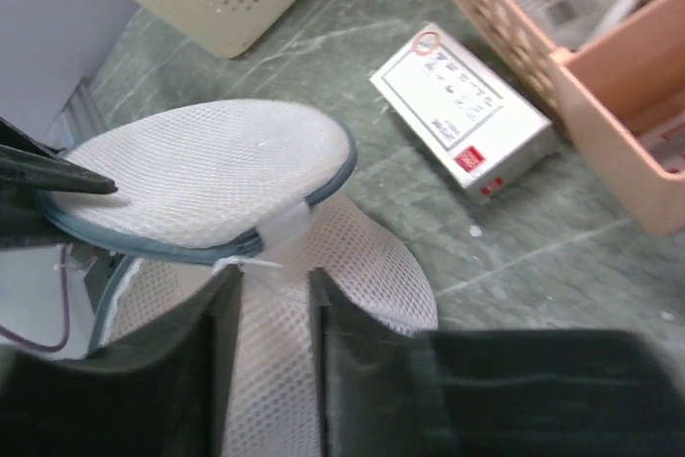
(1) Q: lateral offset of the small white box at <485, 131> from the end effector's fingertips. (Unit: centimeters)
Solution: right by 11.6 centimeters
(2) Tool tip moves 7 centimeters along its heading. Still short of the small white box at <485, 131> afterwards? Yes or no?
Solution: yes
